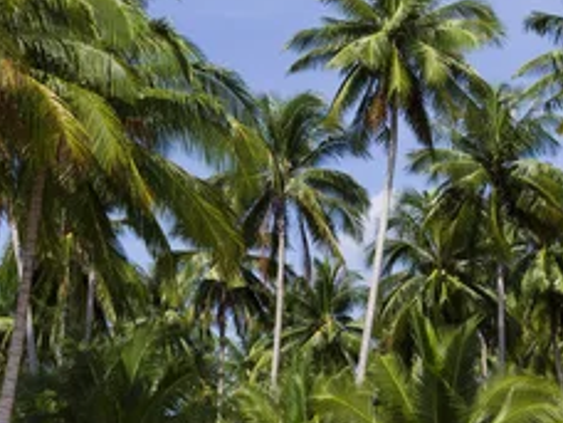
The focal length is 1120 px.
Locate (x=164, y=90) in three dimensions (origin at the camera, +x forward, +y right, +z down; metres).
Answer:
(18.96, -2.01, -2.07)

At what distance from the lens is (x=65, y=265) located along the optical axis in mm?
27479

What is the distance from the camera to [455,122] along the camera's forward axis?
31.3 meters

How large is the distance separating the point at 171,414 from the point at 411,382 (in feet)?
17.2

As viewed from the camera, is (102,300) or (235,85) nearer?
(235,85)

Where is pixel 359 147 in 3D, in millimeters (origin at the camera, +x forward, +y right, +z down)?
(31757, 2193, -1832)

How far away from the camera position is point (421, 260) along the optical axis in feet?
129

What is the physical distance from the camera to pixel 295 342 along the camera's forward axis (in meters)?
44.2

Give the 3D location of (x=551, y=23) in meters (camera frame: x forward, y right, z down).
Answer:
(31.36, 7.54, -5.26)

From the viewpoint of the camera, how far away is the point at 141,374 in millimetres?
22219

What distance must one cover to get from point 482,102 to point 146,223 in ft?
43.1

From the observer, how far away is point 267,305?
131ft

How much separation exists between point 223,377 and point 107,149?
2176 centimetres

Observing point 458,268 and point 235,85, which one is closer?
point 235,85

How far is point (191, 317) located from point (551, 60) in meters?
16.0

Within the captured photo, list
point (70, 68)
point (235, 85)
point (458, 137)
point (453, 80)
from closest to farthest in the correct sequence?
point (70, 68), point (235, 85), point (453, 80), point (458, 137)

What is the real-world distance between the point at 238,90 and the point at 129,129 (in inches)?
114

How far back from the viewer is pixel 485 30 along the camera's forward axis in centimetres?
2902

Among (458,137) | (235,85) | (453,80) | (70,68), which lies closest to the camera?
(70,68)

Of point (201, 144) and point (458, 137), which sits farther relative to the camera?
point (458, 137)

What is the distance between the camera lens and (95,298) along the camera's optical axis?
1316 inches

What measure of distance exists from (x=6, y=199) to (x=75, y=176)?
2.71m

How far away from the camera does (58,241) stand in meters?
21.5
